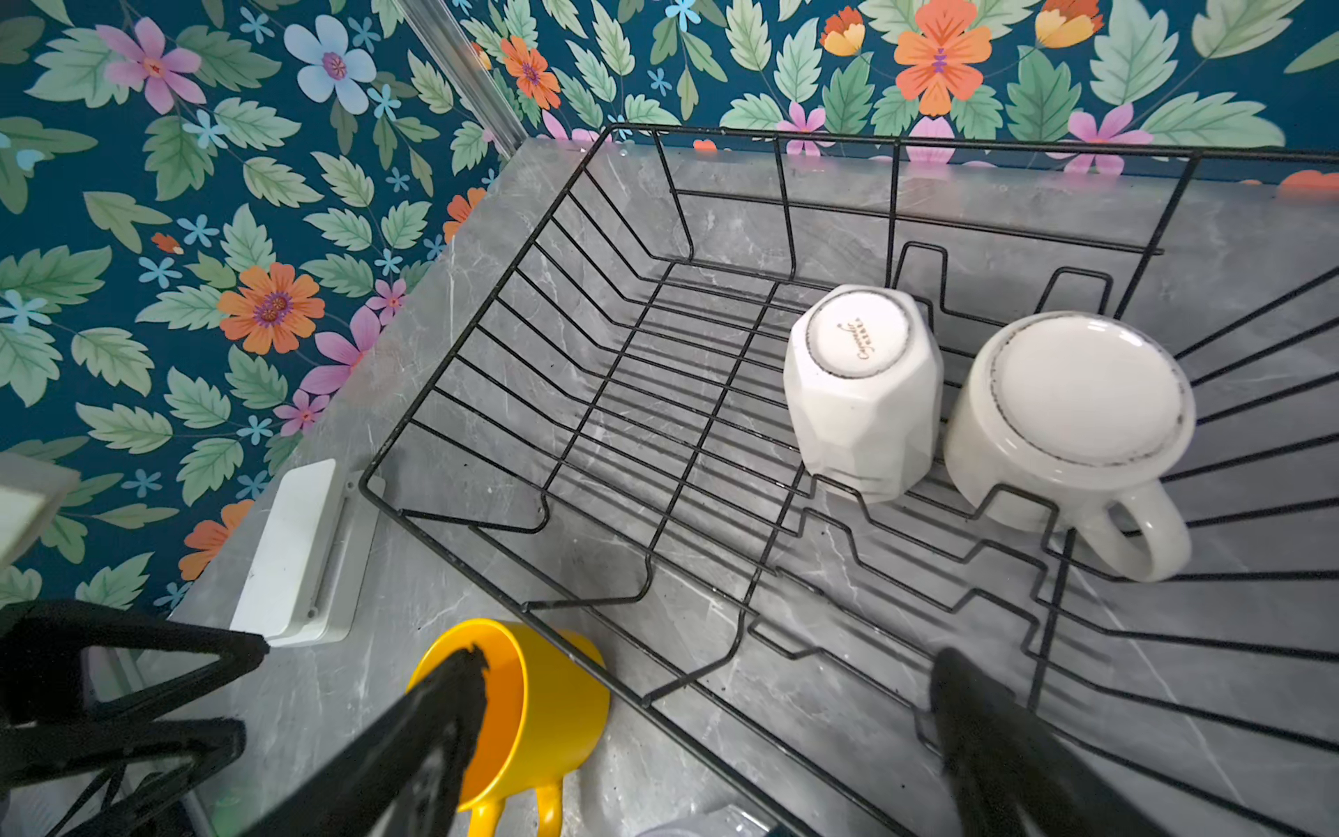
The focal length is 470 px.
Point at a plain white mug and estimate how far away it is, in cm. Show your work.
Location: (1071, 423)
Edge pixels: (1058, 509), (1140, 334)
Size in pixels = √((1140 − 1058)² + (509 − 334)²) = 193 px
Actual size ≈ 8.0 cm
Depth = focal length × actual size ÷ size in pixels = 470 × 8.0 ÷ 193 = 19.5 cm
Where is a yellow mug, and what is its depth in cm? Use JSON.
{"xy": [546, 713], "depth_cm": 24.9}
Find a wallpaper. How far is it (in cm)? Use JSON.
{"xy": [248, 164], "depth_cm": 51.0}
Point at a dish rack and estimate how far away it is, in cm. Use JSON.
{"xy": [602, 396], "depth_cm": 42.8}
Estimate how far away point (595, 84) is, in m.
0.57
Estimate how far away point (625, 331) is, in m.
0.46
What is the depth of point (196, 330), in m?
0.51
